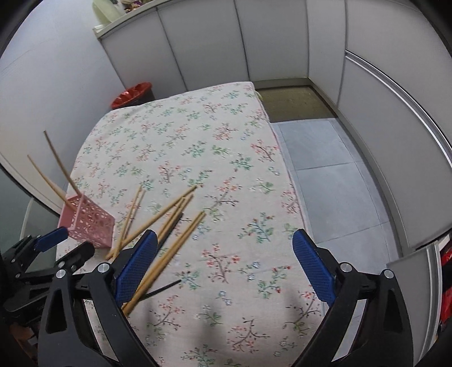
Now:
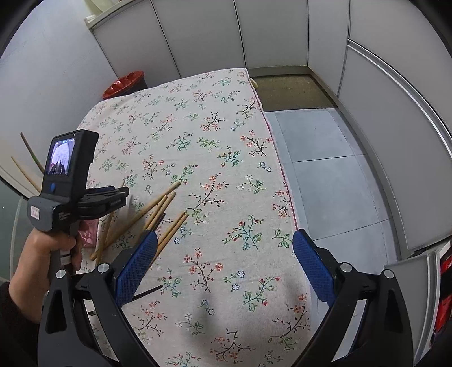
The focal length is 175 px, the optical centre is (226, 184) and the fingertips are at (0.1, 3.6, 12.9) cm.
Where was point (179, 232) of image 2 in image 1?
[197, 230]
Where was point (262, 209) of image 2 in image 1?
[273, 207]
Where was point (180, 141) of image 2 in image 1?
[195, 149]
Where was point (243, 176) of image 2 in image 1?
[254, 179]
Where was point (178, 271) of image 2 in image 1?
[197, 265]
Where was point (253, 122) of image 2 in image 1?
[261, 131]
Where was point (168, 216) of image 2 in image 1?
[186, 216]
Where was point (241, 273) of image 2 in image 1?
[256, 264]
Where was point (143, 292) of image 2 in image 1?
[161, 288]
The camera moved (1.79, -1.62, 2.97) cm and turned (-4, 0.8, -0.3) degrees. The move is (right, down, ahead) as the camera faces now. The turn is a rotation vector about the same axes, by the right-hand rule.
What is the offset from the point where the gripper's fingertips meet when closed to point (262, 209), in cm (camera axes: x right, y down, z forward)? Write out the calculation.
Match in image 1: (273, 207)
Lens distortion: small
Corrected for the turn = (273, 207) rotated by (4, -0.8, 0.3) degrees = (270, 195)
Disparity in y = 195 - 209 = -14 px
Pixels from centre = 195 - 184 = 11 px
Depth = (focal length · move down - pixels from centre · move ahead) / disparity = (175 · (-1.62) - 11 · 2.97) / (-14) = (-283.5 - 32.67) / (-14) = -316.17 / (-14) = 22.6 cm
Right of the camera ≈ 4.9 cm
Down from the camera ≈ 3.3 cm
From the fingertips = (right, down, depth) - fingertips = (4.9, 3.3, 22.6) - (0.1, 3.6, 12.9) = (4.8, -0.3, 9.7) cm
Between the fingers? no
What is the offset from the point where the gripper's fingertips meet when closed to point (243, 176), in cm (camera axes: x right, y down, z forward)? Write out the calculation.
Match in image 1: (254, 179)
Lens distortion: small
Corrected for the turn = (254, 179) rotated by (4, -0.8, 0.3) degrees = (252, 167)
Disparity in x = 252 - 243 = 9 px, too small to triangulate
Depth by eye ≈ 25.9 cm
Right of the camera = (x - centre x) · depth / focal length = (243 - 226) · 25.9 / 175 = 2.5 cm
Down from the camera = (y - centre y) · depth / focal length = (176 - 184) · 25.9 / 175 = -1.2 cm
From the fingertips = (right, down, depth) - fingertips = (2.5, -1.2, 25.9) - (0.1, 3.6, 12.9) = (2.4, -4.8, 13.0) cm
Between the fingers? no
